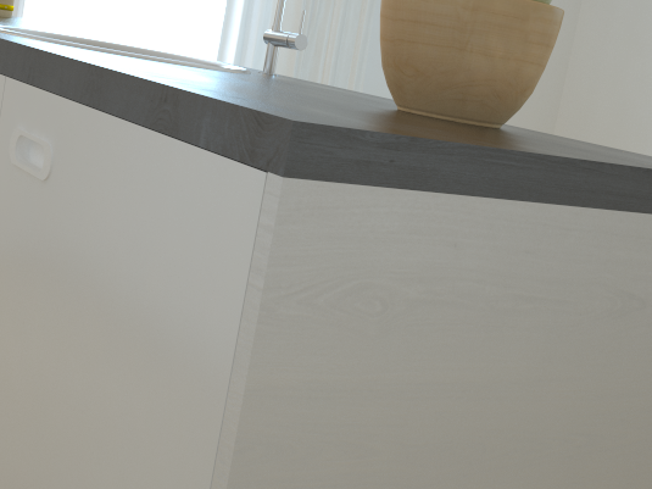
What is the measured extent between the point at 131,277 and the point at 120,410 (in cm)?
11

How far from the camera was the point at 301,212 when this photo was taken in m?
0.76

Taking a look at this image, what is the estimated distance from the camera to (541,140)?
3.67 ft

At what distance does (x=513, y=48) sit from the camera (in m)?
1.15

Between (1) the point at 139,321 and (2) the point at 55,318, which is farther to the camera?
(2) the point at 55,318

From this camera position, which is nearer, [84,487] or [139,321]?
[139,321]

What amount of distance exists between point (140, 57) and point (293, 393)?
0.74 meters

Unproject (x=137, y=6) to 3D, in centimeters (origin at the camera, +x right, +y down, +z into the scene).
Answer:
(-78, -99, 439)

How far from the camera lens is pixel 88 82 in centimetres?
102

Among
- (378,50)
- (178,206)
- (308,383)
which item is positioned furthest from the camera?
(378,50)

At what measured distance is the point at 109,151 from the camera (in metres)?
0.98

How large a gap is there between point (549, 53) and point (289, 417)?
589 millimetres

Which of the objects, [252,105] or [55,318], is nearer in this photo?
[252,105]

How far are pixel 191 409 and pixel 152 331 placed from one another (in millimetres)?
89

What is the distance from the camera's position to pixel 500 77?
116 centimetres

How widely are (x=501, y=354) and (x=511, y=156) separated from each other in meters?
0.17

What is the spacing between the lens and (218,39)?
15.2ft

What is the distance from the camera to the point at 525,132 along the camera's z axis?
127 centimetres

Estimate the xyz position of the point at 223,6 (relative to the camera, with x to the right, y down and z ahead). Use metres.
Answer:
(-0.44, -1.03, 4.62)

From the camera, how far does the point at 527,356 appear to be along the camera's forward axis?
0.93m

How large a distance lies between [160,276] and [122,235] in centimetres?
8

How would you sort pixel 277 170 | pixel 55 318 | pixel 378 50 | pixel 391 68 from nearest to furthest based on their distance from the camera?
pixel 277 170, pixel 55 318, pixel 391 68, pixel 378 50

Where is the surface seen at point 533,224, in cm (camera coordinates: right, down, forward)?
(17, -2, 90)
